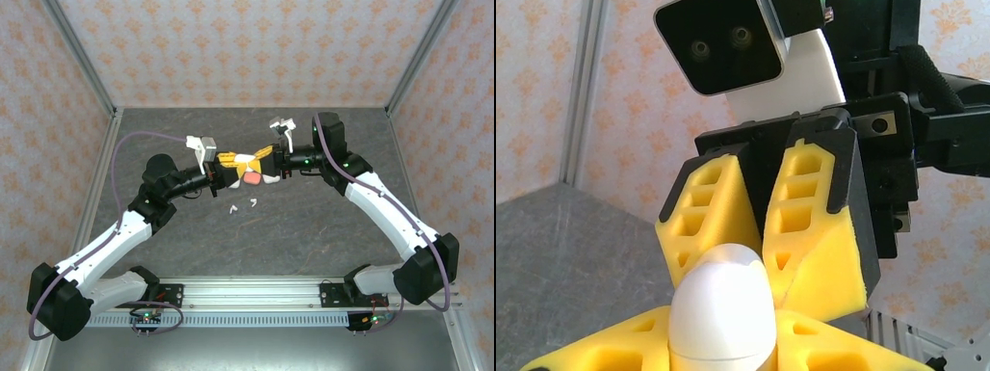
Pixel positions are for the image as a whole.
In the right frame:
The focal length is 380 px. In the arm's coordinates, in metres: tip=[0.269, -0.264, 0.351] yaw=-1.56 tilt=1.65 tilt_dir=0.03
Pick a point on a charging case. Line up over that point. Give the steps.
Charging case: pixel (723, 333)
Going straight down, the gripper lands at: (725, 329)
Offset right in the picture ≈ -0.005 m
Offset up in the picture ≈ -0.021 m
Picture right, in the arm's axes = (cos(yaw), sin(yaw)) = (cos(-1.56), sin(-1.56)) = (0.011, -1.000)
Picture up, in the arm's axes = (-sin(yaw), cos(yaw)) = (1.000, 0.011)
Move = offset right × picture right + offset up × picture up = -0.005 × (0.011, -1.000) + (-0.021) × (1.000, 0.011) = (-0.021, 0.005) m
Target = tip + move = (0.269, -0.264) + (-0.021, 0.005) = (0.248, -0.259) m
Distance to move = √((-0.021)² + 0.005²) = 0.022 m
Lined up before the move (within 0.02 m)? 0.022 ≥ 0.02, so no
